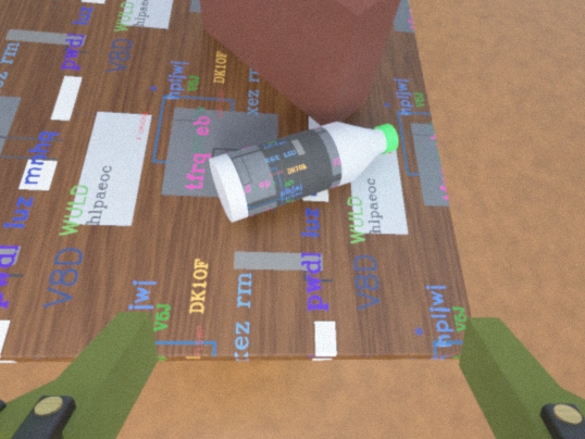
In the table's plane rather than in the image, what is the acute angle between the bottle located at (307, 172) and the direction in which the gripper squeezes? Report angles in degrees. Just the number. 26
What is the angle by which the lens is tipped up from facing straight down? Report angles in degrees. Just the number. 28
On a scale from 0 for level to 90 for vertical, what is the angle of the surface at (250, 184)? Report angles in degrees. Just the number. 35
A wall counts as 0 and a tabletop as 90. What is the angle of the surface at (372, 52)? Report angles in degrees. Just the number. 0
